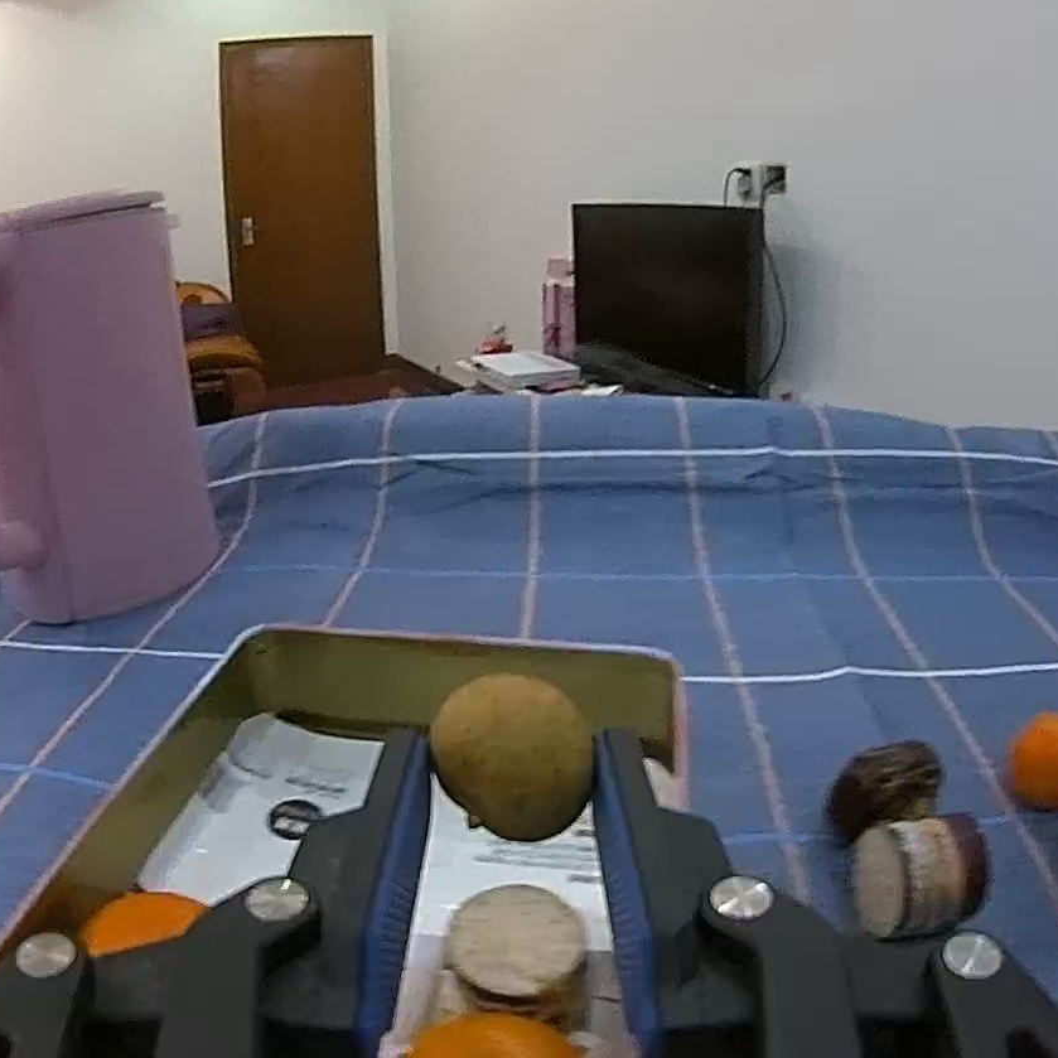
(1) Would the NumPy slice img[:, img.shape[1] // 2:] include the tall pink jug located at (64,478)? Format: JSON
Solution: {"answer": "no"}
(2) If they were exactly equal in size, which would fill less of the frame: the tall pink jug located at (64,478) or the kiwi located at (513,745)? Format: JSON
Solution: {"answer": "the tall pink jug"}
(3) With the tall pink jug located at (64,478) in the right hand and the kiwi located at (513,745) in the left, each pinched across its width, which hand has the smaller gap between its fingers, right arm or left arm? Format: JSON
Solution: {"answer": "left arm"}
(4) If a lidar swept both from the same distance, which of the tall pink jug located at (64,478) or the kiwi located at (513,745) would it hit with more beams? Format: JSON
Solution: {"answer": "the tall pink jug"}
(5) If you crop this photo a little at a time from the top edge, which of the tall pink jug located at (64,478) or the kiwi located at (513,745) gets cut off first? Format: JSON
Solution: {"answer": "the tall pink jug"}
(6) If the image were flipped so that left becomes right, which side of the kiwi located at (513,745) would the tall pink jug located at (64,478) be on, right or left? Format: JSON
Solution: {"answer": "right"}
